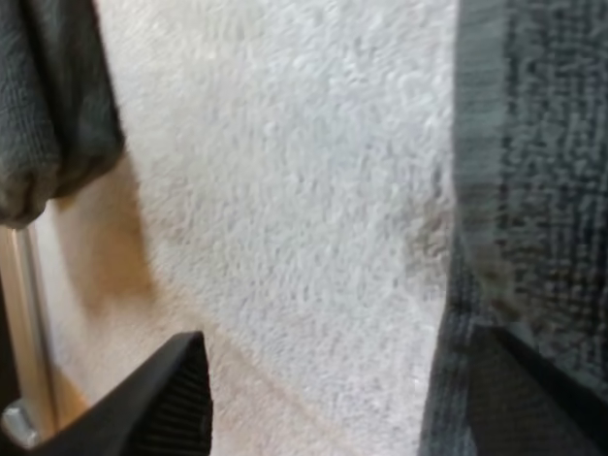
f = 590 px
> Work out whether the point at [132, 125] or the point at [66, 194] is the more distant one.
The point at [66, 194]
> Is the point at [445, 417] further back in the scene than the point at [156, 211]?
No
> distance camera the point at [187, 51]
About 21.5 centimeters
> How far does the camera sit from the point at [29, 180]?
About 28.0 centimeters
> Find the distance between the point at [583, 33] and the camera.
About 10.8 centimeters
